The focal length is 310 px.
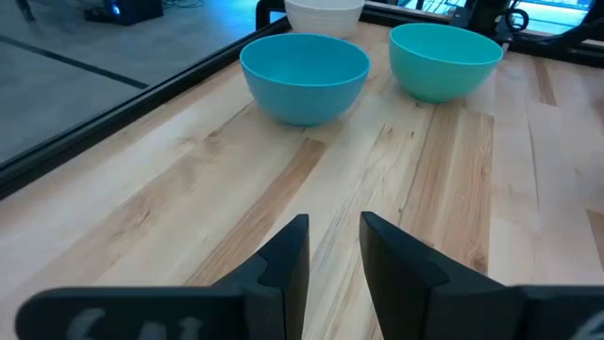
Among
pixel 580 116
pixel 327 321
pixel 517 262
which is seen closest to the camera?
pixel 327 321

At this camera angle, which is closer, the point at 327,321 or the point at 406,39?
the point at 327,321

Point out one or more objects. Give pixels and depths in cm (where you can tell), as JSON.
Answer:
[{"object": "blue bowl", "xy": [304, 76], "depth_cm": 42.0}, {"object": "cyan bowl", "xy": [444, 58]}]

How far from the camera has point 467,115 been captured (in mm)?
421

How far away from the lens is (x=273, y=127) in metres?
0.37

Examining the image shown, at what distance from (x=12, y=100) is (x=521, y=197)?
8.635ft

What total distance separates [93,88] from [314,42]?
7.298 feet

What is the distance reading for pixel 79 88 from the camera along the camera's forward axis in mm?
2052

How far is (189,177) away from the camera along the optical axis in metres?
0.30

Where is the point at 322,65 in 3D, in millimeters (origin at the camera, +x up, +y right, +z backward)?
(145, 23, -414)

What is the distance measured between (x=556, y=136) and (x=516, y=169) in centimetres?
11.2

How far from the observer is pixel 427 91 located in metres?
0.41

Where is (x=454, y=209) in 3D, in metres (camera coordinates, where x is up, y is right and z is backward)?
(-0.035, 0.143, -0.292)

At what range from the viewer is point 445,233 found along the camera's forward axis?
0.27 meters

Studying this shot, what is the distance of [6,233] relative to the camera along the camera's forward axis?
246 millimetres

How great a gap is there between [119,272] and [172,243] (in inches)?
1.62

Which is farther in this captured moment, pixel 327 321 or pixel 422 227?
pixel 422 227

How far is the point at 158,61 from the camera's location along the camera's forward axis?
239.9 centimetres
